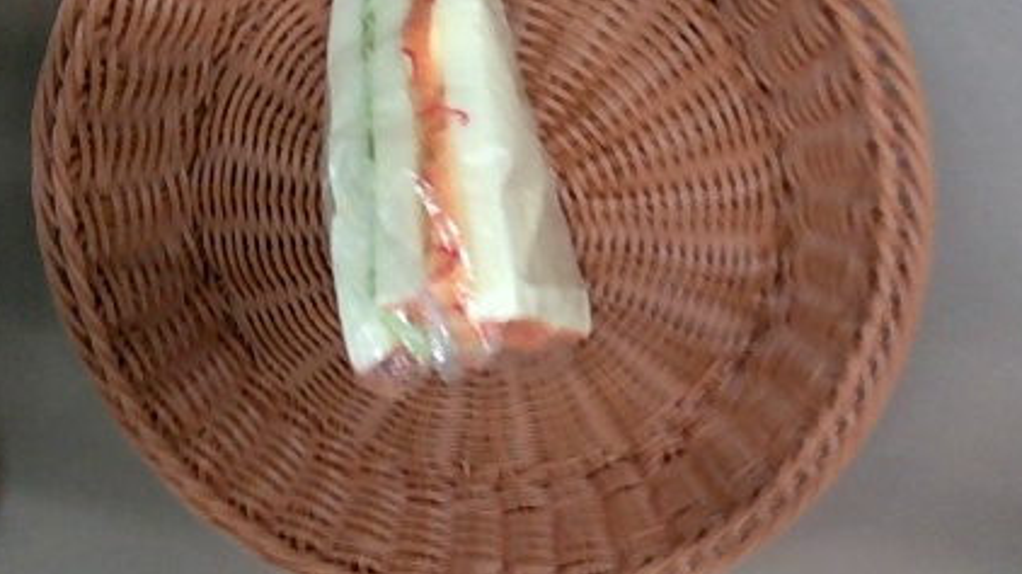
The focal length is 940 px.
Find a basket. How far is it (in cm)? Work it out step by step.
Pixel: (718, 69)
Opposite edges: (37, 184), (931, 184)
Apparent span = 931 − 37 = 894 px
True span ≈ 28.8 cm
Distance from the camera = focal length × true span ÷ apparent span = 940 × 28.8 ÷ 894 = 30.3 cm
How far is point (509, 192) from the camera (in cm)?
24.9
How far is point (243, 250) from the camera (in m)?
0.359
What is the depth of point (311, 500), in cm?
36.7
